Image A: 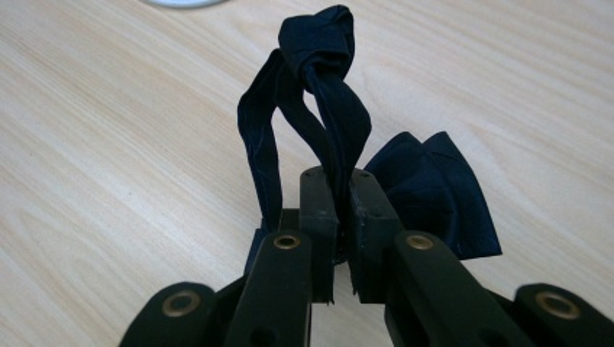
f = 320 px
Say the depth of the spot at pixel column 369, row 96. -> 0.186 m.
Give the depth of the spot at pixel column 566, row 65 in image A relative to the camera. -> 0.178 m.
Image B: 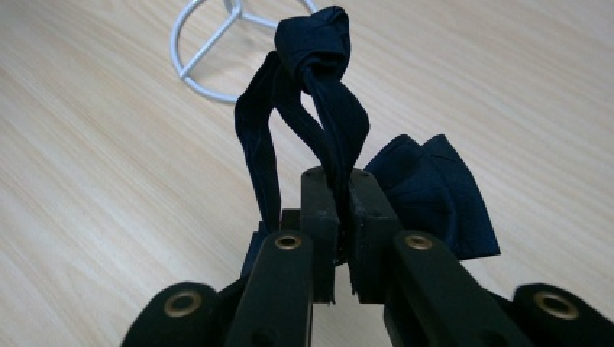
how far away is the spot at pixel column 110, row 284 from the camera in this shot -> 0.210 m.
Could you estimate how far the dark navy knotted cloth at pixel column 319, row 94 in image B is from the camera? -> 0.088 m.
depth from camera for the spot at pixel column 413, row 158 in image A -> 0.119 m.
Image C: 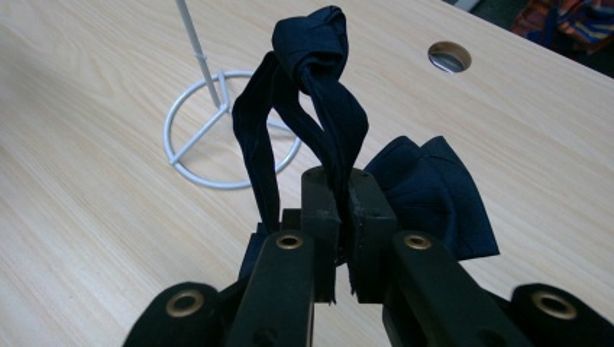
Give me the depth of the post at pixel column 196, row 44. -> 0.228 m.
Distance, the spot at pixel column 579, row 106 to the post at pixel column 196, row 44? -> 0.382 m.
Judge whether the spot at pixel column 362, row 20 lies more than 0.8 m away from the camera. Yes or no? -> No.
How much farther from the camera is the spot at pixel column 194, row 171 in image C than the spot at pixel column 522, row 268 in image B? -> 0.078 m.
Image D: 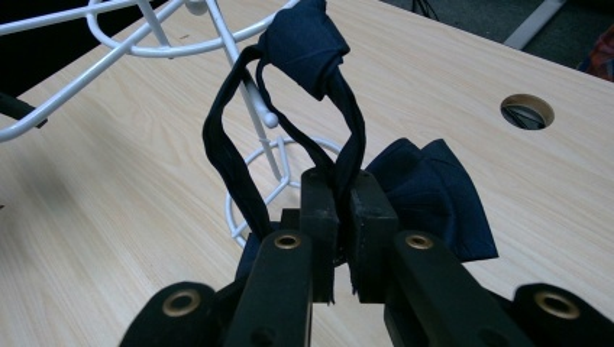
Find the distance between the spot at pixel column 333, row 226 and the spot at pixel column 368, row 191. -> 0.019 m.
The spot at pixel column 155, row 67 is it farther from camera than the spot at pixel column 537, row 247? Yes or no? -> Yes.
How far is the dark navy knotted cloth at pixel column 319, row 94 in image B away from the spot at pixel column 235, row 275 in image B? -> 0.162 m.
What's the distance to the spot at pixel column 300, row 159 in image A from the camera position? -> 0.183 m.
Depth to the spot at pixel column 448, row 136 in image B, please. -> 0.245 m.
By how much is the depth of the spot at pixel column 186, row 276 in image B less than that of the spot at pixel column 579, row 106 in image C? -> 0.116 m.
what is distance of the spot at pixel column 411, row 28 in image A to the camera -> 0.192 m.
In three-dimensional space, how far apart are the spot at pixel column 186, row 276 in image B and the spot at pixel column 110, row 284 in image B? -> 0.051 m.
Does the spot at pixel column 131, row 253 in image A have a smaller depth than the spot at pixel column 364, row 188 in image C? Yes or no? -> No.
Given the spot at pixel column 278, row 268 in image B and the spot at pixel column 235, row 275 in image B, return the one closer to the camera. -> The spot at pixel column 278, row 268 in image B.
